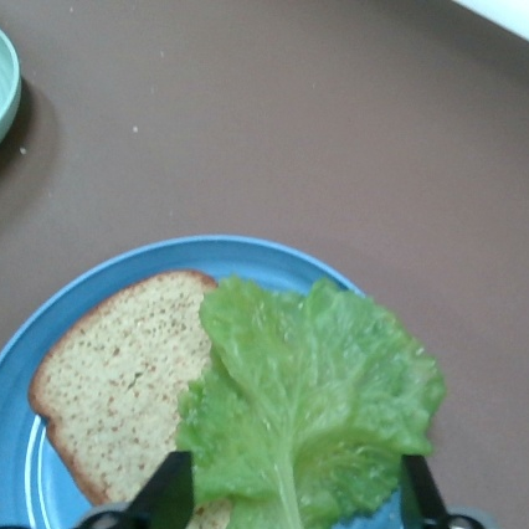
**Question:** So if I just push forward from here, do I pass within 0.03 m of the lettuce?
**Answer:** yes

**Question:** remaining fingertip advance to the lettuce in m? Use a full sentence.
**Answer:** The approach depth from the fingertips to the lettuce is about 0.029 m.

